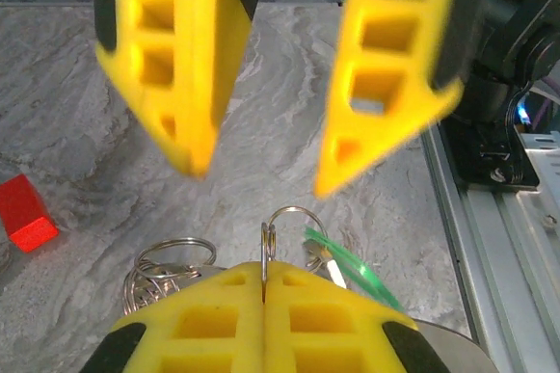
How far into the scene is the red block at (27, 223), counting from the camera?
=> The depth is 304 millimeters.
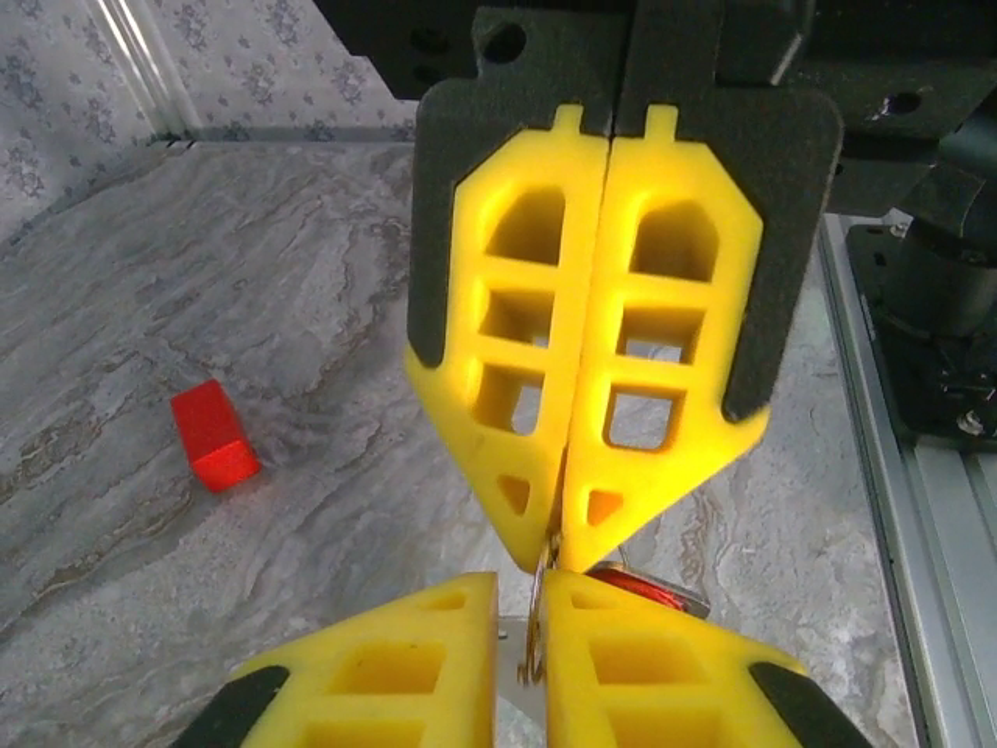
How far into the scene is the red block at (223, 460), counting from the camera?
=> The depth is 338 millimeters.
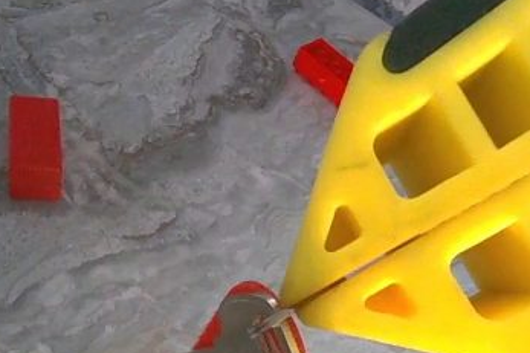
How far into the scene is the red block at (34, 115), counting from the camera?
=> The depth is 366 millimeters.
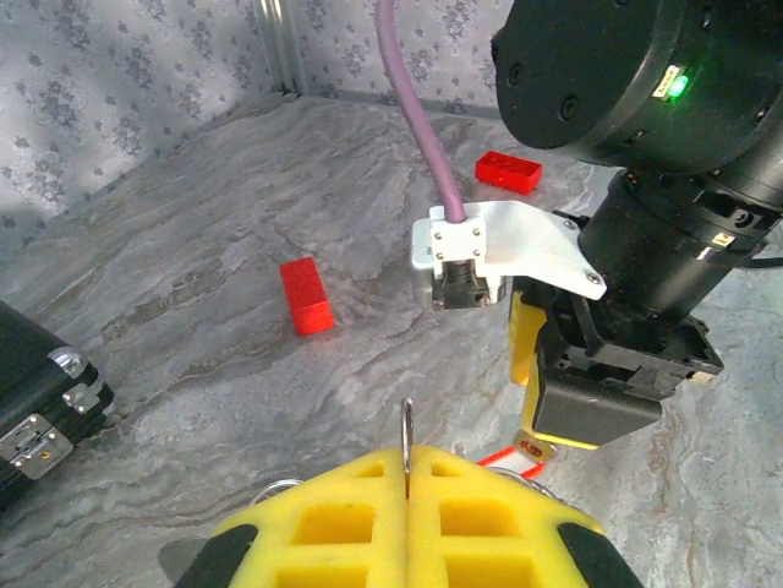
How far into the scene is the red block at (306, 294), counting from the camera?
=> The depth is 376 millimeters.
